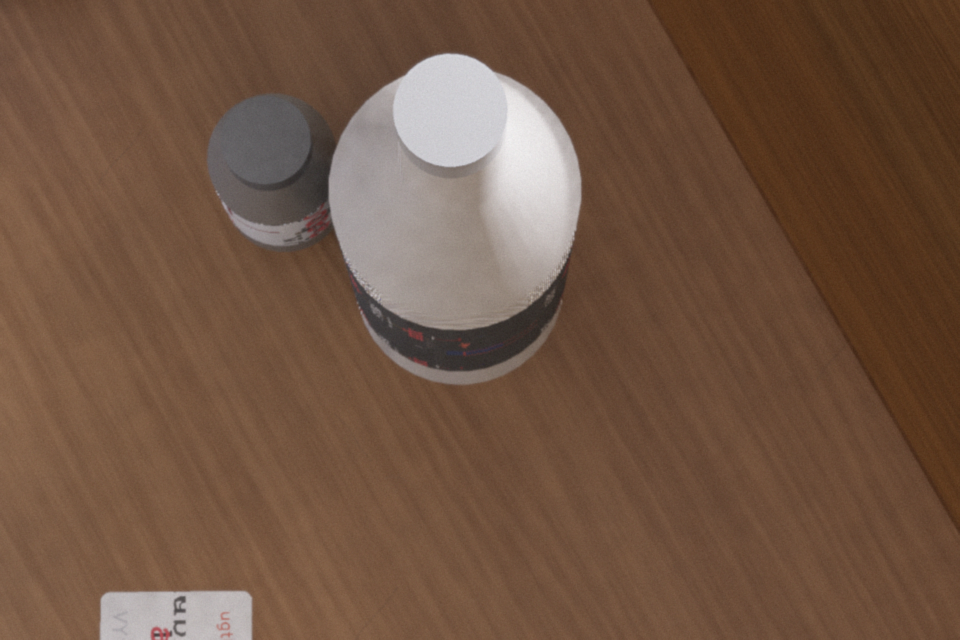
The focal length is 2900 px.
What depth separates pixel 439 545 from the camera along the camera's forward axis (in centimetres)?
104.5

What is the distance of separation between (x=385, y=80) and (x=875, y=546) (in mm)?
246

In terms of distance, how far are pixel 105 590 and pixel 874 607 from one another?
0.906 feet

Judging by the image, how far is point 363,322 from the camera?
3.463ft

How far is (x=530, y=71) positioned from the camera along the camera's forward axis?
106.8cm

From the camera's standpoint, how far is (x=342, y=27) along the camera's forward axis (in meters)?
1.070

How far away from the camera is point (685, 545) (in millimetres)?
1044

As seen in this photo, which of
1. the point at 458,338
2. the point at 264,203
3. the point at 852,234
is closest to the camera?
the point at 458,338

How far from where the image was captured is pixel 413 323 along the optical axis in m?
0.906

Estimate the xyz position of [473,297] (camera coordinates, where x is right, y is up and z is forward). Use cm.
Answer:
(-0.2, 0.7, 86.1)

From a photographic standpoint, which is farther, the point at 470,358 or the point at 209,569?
the point at 209,569

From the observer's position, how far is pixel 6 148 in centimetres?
106.4

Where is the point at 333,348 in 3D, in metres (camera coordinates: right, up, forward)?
(-0.053, -0.010, 1.054)

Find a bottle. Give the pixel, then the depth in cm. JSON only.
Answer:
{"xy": [456, 219], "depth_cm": 82.4}

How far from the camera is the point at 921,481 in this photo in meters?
1.047

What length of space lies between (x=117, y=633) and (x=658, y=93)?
278mm

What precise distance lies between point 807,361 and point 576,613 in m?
0.124

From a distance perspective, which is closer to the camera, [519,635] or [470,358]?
[470,358]
